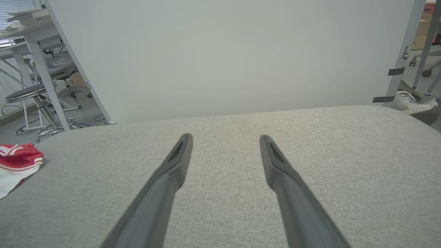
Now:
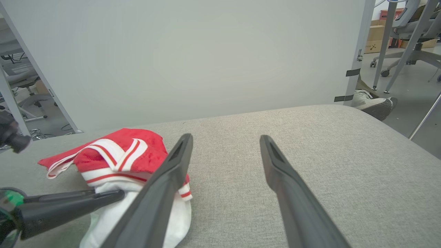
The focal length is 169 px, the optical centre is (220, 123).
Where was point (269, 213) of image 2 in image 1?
hidden
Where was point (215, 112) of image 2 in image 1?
[243, 109]
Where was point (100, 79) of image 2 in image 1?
[133, 73]
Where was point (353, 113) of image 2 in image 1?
[398, 116]
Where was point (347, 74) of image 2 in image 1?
[389, 73]
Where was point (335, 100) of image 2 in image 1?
[374, 100]
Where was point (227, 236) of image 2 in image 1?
[270, 237]
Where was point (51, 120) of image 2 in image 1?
[85, 110]
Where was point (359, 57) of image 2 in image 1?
[404, 55]
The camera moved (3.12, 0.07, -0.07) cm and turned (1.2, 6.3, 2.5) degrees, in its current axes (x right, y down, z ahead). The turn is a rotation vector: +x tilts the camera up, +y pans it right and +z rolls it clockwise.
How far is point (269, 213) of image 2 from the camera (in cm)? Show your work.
Same point in image 1: hidden, so can't triangulate
Estimated depth ≈ 19.9 cm
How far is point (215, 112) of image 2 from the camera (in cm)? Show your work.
Same point in image 1: (243, 109)
Lens distortion: small
Corrected for the turn = (243, 109) rotated by (-1.2, -6.3, -2.5) degrees = (224, 112)
Disparity in x = 224 - 215 = 9 px, too small to triangulate
Estimated depth ≈ 67.8 cm
